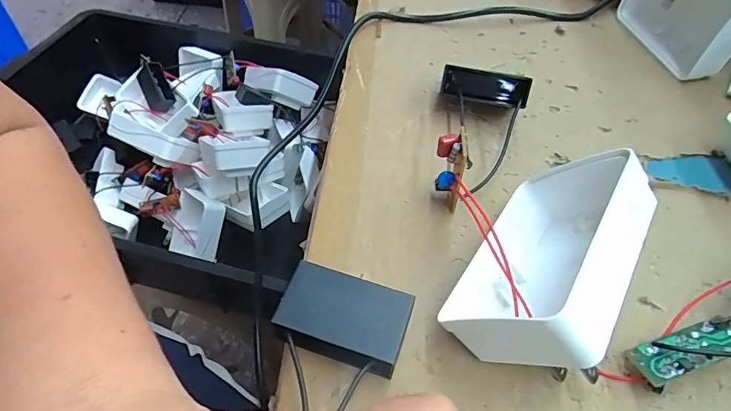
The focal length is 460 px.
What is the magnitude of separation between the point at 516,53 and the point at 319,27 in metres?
1.32

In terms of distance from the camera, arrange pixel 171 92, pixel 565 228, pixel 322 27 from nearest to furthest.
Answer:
pixel 565 228
pixel 171 92
pixel 322 27

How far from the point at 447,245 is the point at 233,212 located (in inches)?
11.98

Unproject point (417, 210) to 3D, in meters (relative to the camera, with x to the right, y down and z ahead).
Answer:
(0.025, 0.002, 0.225)

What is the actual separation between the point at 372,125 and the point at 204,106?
1.133 feet

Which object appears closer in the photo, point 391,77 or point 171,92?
point 391,77

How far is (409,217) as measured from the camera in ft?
0.73

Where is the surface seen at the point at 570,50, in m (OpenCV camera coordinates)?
(0.145, -0.109, 0.322)

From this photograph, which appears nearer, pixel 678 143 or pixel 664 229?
pixel 664 229

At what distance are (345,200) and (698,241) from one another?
17.1cm

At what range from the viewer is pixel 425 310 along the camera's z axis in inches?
7.57

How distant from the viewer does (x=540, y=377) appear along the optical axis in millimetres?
175

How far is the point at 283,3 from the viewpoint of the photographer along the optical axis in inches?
43.87

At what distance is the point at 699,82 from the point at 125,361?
14.12 inches

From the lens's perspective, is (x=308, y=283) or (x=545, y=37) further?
(x=545, y=37)

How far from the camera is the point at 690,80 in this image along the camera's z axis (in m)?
0.30

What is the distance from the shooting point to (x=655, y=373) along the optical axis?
0.548 ft

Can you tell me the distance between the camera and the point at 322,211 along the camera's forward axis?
0.23m

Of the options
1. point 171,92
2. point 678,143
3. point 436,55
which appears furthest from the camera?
point 171,92

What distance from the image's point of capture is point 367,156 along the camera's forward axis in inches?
9.74

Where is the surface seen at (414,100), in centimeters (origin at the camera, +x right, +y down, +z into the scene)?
(3.0, -6.3, 27.5)

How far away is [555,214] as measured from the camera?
21.2 cm
